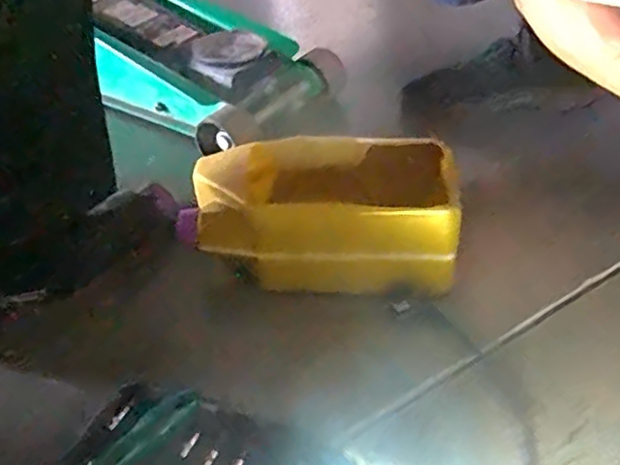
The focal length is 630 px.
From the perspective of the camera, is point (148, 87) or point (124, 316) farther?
point (148, 87)

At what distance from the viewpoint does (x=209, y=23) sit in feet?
3.32

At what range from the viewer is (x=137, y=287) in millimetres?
605

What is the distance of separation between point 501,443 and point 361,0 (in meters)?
1.28

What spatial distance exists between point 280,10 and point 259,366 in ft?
4.40

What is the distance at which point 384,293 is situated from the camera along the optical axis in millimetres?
656

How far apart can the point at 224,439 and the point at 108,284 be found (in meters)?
0.18

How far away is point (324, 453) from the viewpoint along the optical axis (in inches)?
20.38

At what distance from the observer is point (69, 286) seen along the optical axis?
58.5 centimetres

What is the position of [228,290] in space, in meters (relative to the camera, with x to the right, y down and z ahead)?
(-0.083, 0.058, 0.641)

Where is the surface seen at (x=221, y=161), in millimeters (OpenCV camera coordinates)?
(-102, -82, 730)

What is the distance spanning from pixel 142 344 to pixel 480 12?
109.6 cm

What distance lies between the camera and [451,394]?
57.3cm

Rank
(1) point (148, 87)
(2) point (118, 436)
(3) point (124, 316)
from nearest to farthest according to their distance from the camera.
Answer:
(2) point (118, 436) → (3) point (124, 316) → (1) point (148, 87)

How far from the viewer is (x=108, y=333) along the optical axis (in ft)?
1.90

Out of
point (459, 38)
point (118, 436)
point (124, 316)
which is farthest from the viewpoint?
point (459, 38)

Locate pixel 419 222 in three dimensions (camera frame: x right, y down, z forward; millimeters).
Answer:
(106, -10, 610)

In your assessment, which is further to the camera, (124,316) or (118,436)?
(124,316)

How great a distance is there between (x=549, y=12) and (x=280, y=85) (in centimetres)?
37.4

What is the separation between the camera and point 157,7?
40.38 inches

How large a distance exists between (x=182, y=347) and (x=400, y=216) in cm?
23.9

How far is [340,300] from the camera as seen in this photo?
0.65m
